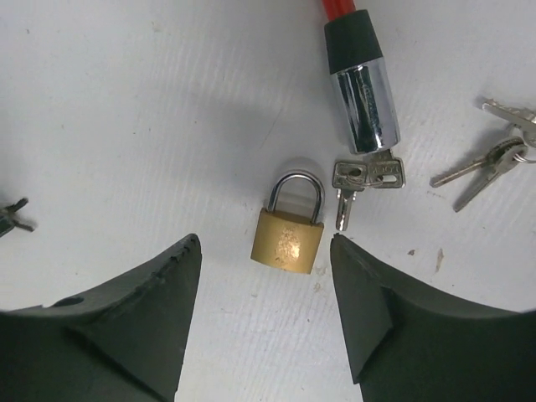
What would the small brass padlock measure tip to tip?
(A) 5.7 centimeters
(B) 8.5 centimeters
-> A
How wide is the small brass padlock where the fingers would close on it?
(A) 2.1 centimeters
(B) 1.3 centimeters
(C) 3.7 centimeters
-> C
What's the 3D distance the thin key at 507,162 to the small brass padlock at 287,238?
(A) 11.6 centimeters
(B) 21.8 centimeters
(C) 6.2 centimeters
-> A
